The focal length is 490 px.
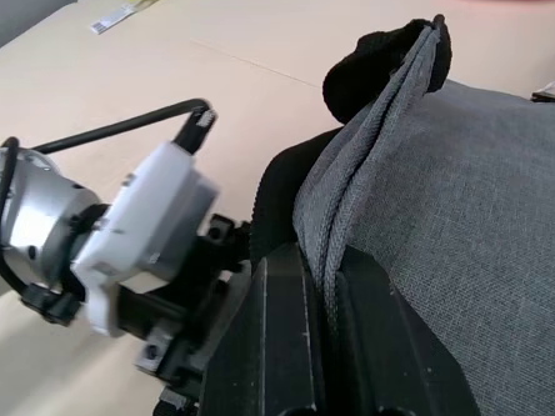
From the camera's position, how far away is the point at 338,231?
0.285 ft

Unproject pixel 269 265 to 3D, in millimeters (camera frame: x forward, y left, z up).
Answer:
(82, 1, -10)

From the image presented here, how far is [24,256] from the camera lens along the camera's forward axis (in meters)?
0.21

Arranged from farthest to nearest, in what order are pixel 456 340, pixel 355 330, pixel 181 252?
pixel 181 252 > pixel 456 340 > pixel 355 330

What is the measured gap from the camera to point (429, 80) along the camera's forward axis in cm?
11.2

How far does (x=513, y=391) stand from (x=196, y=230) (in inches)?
5.12

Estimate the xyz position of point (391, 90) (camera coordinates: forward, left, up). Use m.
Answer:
(0.105, -0.024, 0.025)

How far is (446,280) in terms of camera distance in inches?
4.12

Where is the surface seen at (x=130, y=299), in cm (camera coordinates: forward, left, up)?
(20.5, 6.2, -3.9)

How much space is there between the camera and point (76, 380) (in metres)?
0.26

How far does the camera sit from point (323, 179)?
3.91 inches

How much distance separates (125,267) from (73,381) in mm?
126

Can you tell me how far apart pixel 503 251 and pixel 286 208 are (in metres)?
0.05

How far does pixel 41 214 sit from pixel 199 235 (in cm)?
7.2

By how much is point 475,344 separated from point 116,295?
0.15 m

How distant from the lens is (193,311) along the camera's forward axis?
0.661ft

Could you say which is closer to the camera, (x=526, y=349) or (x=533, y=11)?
(x=526, y=349)

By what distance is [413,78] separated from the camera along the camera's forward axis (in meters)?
0.11

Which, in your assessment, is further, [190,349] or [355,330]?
[190,349]

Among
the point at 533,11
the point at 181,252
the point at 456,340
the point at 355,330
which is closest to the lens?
the point at 355,330

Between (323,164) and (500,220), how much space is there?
0.162ft

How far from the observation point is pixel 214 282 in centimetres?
21.2

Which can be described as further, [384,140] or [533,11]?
[533,11]
